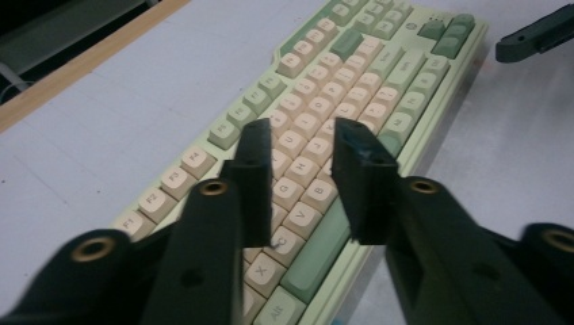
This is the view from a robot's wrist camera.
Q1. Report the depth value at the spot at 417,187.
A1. 78 millimetres

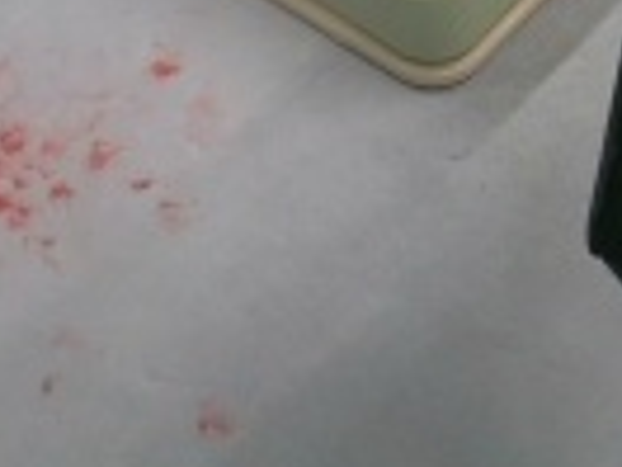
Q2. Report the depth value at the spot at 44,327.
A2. 143 millimetres

